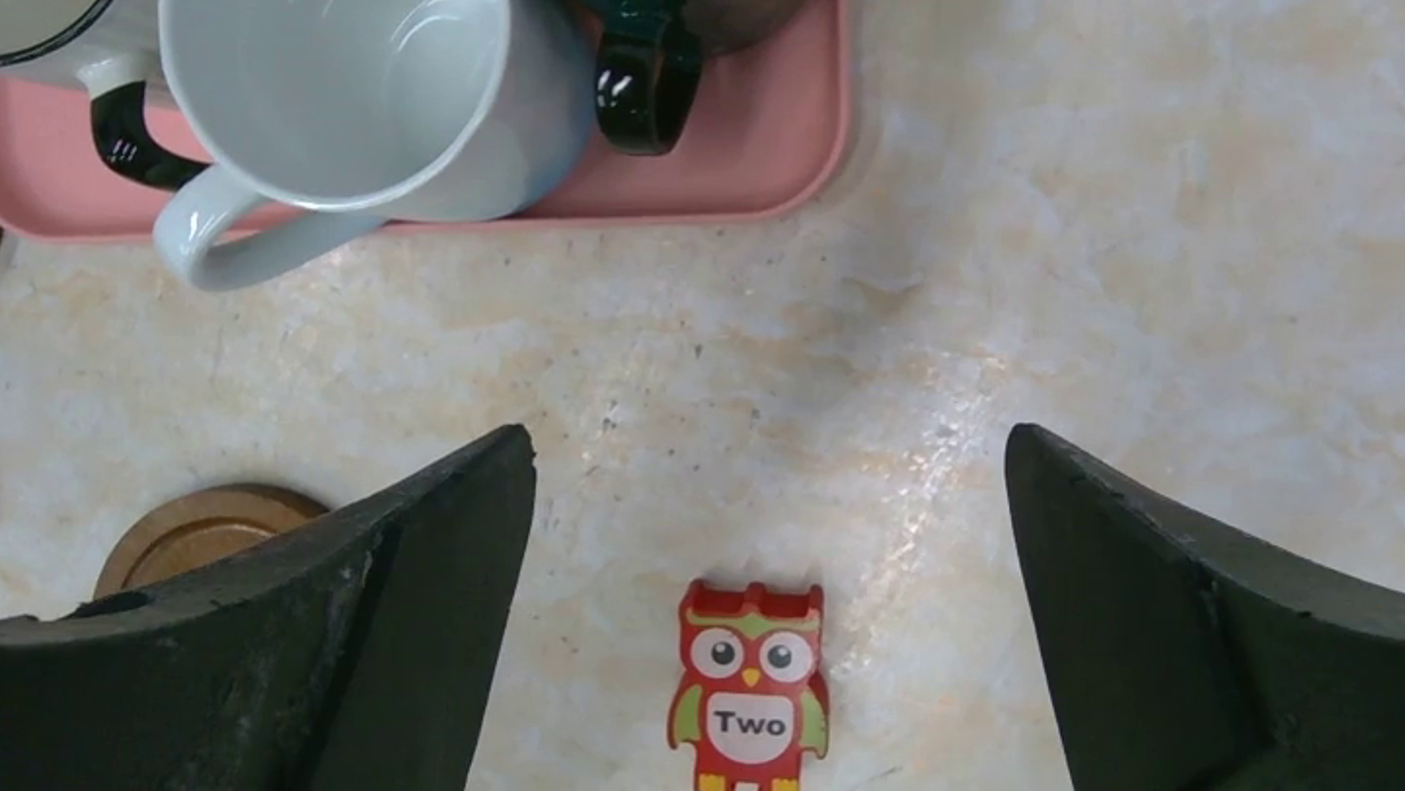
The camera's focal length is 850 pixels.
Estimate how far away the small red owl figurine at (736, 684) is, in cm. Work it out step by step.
Real span ≈ 5.0 cm
Opposite edges: (679, 684), (827, 684)
Apparent span = 827 - 679 = 148 px
Distance = focal length × real span / apparent span = 850 × 5.0 / 148 = 28.7 cm
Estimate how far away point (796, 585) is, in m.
0.296
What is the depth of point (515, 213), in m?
0.289
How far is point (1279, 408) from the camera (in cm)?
28.1
